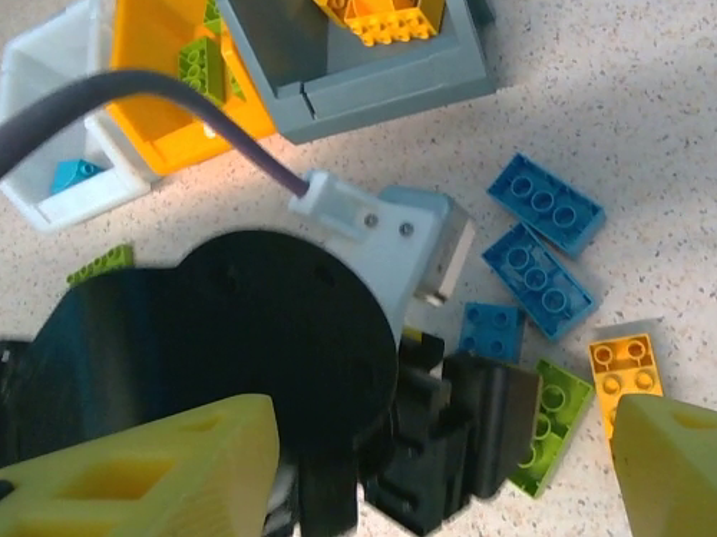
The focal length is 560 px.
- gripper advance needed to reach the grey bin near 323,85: 299 millimeters
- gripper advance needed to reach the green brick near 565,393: 152 millimeters
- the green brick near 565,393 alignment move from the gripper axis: right by 66 millimeters, then down by 140 millimeters
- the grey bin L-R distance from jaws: left by 76 millimeters
